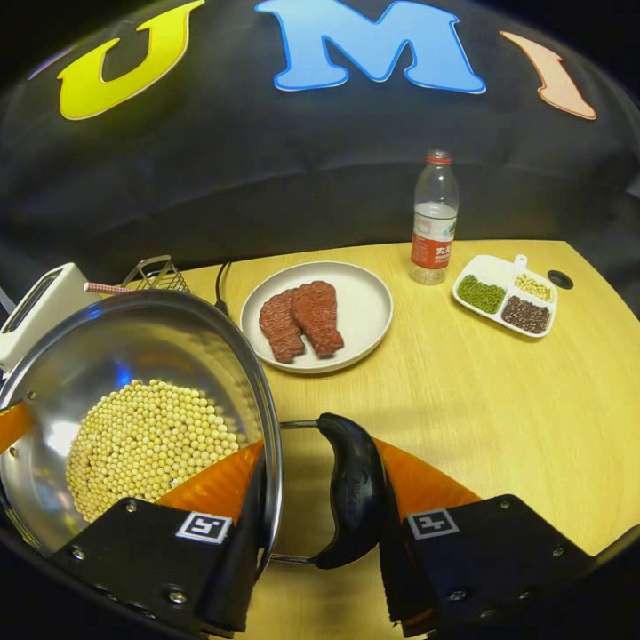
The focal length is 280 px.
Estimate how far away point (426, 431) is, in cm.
26.5
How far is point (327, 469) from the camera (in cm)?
24.6
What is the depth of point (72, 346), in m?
0.182
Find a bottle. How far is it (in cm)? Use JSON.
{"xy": [436, 192], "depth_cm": 31.1}
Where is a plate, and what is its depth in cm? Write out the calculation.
Pixel: (364, 299)
Edges: (240, 317), (391, 317)
Size in pixels = 391 - 240 = 151 px
Actual size ≈ 20.8 cm
Distance = focal length × actual size / size in pixels = 280 × 20.8 / 151 = 38.6 cm
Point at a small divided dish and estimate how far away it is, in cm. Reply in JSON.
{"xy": [486, 268], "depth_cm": 40.0}
